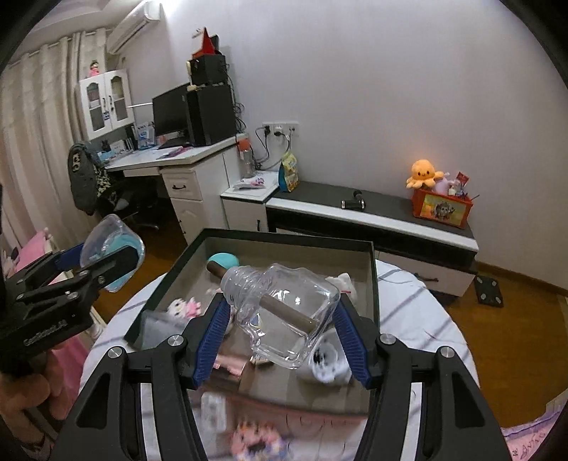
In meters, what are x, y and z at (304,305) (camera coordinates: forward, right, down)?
(0.108, 0.013, 0.031)

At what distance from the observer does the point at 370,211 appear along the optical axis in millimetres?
1025

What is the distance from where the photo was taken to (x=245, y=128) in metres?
1.316

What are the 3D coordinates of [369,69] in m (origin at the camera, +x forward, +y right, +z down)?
(0.798, 0.466, -0.906)

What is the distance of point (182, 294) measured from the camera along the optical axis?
30.3 cm

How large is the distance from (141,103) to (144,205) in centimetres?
110.1

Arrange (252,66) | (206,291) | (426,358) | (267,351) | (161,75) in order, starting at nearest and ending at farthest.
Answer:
(426,358)
(267,351)
(206,291)
(252,66)
(161,75)

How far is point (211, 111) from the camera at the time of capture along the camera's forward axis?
1.055 m

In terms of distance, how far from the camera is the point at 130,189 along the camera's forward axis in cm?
149.7

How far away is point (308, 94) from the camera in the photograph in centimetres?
102.4

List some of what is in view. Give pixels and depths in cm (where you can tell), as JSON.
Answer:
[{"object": "white cup", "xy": [328, 364], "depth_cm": 17.9}, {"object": "pink block toy", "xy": [255, 444]}, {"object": "storage box", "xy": [284, 237], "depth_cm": 32.7}, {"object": "brown stopper", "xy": [284, 312], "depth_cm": 10.3}, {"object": "white charger", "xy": [212, 411], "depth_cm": 14.5}]

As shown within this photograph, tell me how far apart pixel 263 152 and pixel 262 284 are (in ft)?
4.599

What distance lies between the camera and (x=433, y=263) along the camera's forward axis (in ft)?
2.907

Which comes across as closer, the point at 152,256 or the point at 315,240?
the point at 315,240

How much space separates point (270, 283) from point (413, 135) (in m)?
1.233

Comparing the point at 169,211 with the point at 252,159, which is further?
the point at 169,211

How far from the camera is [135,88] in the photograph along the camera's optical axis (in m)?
1.427

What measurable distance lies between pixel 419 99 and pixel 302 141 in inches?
29.53
